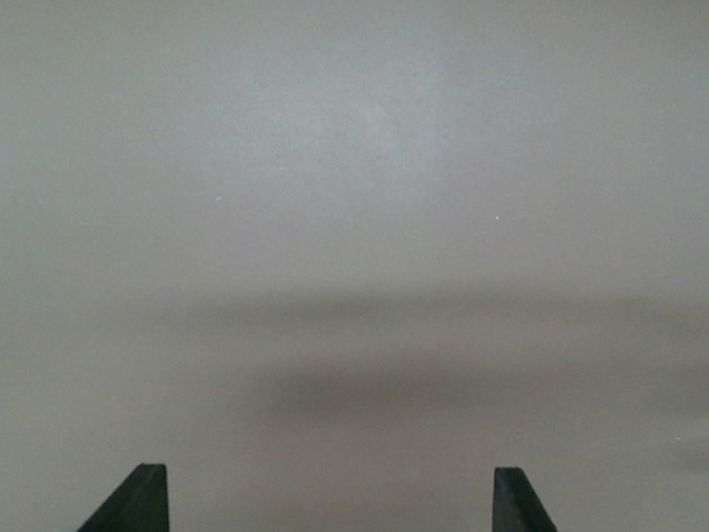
Q1. Please tell me the depth of the spot at pixel (x=288, y=371) as seen from the camera.
[A] 33 cm
[B] 57 cm
[C] 11 cm
[D] 19 cm
A1. B

Q2. Depth to the spot at pixel (x=388, y=123), please.
[A] 54 cm
[B] 32 cm
A2. A

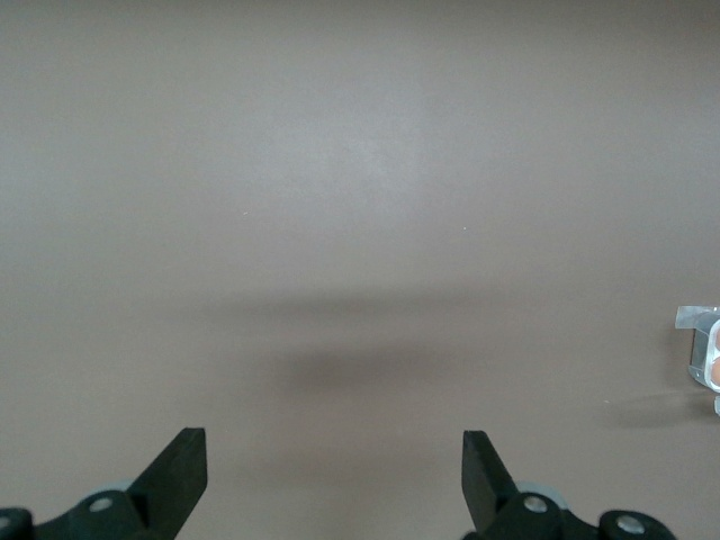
Q3. Please tell me the depth of the spot at pixel (x=333, y=383) as seen from the camera.
[A] 124 cm
[B] 39 cm
[C] 57 cm
[D] 84 cm
A3. C

Q4. Depth to the spot at pixel (x=398, y=277), please.
[A] 56 cm
[B] 90 cm
A4. A

